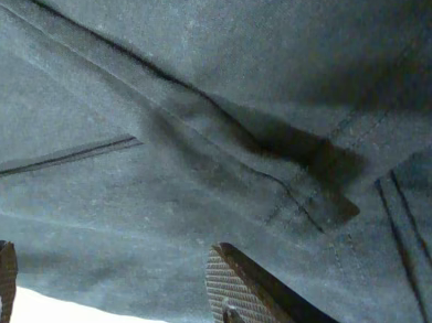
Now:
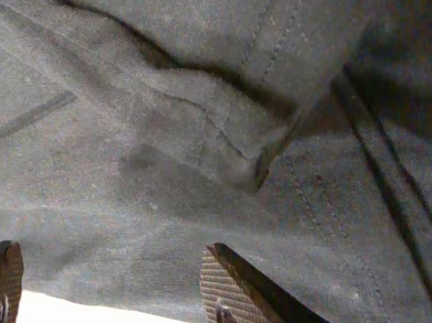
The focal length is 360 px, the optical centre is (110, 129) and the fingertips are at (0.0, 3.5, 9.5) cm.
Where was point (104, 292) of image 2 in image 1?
[137, 305]
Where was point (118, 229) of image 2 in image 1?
[156, 252]
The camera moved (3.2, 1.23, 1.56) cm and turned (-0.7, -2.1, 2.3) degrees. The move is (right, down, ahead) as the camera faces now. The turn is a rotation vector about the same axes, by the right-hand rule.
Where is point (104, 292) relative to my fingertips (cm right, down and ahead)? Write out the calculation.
Match in image 1: (137, 305)
Lens distortion: small
Corrected for the turn = (137, 305) rotated by (0.7, 2.1, -2.3) degrees = (157, 299)
Shift in x = 157 - 104 = 53 px
Pixels from centre = 157 - 110 = 47 px
Depth = (focal length * move right - pixels from centre * move ahead) / shift = (360 * 3.2 - 47 * 1.56) / 53 = (1152 - 73.32) / 53 = 1078.68 / 53 = 20.4 cm
Right of the camera = (x - centre x) * depth / focal length = (104 - 110) * 20.4 / 360 = -0.3 cm
Down from the camera = (y - centre y) * depth / focal length = (292 - 129) * 20.4 / 360 = 9.2 cm
From the fingertips = (right, down, depth) - fingertips = (-0.3, 9.2, 20.4) - (0.0, 3.5, 9.5) = (-0.3, 5.7, 10.9) cm
Between the fingers? no
